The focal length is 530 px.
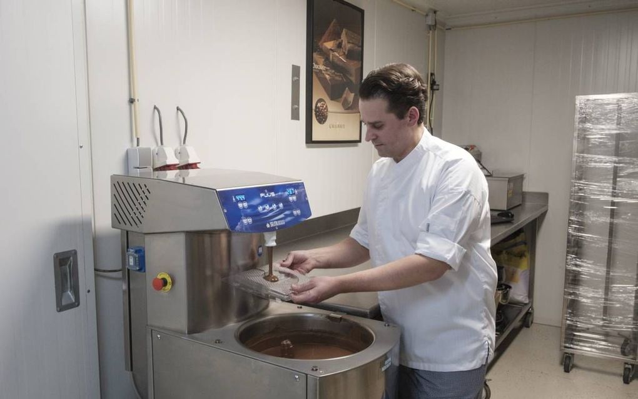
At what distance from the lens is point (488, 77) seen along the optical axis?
405 centimetres

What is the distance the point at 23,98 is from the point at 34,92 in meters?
0.03

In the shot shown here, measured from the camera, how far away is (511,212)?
11.4 ft

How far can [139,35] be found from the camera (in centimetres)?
162

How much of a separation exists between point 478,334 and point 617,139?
2163mm

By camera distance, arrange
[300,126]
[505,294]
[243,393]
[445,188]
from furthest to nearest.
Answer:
[505,294] > [300,126] > [445,188] > [243,393]

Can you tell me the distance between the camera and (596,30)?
364 centimetres

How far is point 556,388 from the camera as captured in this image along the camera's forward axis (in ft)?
9.96

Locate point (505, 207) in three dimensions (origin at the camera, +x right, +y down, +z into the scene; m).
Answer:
(1.22, 0.05, 3.43)

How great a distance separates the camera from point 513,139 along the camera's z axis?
400 centimetres

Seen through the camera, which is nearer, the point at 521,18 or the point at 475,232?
the point at 475,232

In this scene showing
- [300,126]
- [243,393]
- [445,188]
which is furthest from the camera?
[300,126]

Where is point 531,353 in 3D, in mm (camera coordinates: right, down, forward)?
(1422, 1030, 3514)

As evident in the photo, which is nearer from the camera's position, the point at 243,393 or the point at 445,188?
the point at 243,393

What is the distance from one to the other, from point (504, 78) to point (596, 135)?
1.03 metres

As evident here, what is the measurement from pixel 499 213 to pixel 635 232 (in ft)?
2.51

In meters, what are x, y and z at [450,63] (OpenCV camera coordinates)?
(1.04, -1.08, 4.18)

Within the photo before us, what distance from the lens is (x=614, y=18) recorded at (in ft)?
11.7

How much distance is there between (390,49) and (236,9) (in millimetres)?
1423

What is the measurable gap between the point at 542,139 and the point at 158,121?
10.1ft

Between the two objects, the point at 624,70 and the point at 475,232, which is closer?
the point at 475,232

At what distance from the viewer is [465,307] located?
4.91 feet

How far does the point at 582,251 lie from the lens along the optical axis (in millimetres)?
3270
